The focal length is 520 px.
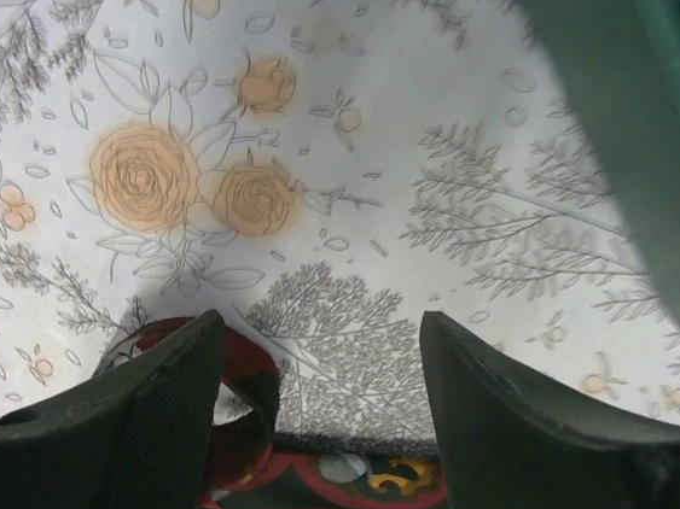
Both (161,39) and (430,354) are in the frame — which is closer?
(430,354)

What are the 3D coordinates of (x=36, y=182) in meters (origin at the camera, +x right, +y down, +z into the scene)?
(-0.111, -0.026, 0.187)

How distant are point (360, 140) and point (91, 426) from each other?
0.134m

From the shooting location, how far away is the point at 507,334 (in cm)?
19.8

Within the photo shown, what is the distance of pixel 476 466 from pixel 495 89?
0.403 ft

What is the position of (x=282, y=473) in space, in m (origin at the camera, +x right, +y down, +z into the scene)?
(-0.023, 0.087, 0.205)

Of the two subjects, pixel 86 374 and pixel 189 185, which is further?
pixel 86 374

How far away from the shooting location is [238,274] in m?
0.194

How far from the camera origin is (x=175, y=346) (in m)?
0.108

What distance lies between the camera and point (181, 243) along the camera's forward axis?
192mm

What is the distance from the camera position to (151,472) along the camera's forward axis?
0.281 feet

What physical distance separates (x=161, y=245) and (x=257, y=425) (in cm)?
7.6

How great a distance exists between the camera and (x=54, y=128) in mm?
181

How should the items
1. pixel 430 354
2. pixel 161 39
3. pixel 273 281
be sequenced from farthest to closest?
pixel 273 281
pixel 161 39
pixel 430 354

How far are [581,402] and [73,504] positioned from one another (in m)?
0.073

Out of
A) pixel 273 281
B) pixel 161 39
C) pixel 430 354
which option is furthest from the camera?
pixel 273 281

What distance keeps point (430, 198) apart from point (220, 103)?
0.079 metres

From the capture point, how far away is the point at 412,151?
17.9 cm

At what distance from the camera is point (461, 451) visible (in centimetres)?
10.5

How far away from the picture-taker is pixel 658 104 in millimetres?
108

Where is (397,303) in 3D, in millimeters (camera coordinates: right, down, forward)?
(21, 18, 196)

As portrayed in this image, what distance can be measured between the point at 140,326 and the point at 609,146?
0.177 m

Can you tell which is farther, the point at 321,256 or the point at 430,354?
the point at 321,256
